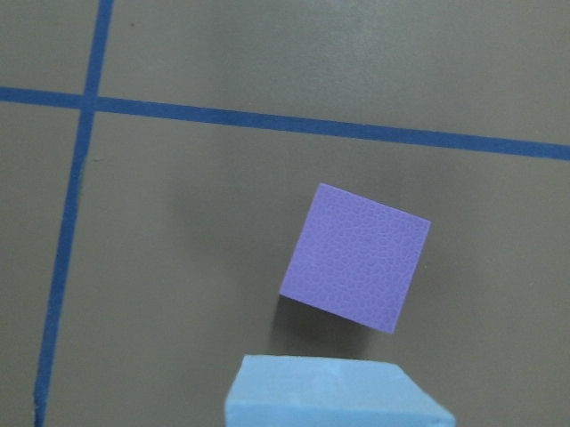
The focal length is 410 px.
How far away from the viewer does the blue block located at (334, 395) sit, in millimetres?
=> 115 millimetres.
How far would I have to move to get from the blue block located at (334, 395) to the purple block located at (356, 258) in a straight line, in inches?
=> 4.1 inches.
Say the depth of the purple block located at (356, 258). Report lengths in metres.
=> 0.212 metres.
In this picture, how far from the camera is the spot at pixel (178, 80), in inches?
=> 11.2 inches.
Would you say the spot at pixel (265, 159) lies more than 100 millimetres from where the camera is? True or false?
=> True.
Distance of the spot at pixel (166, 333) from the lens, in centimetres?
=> 27.4 centimetres.
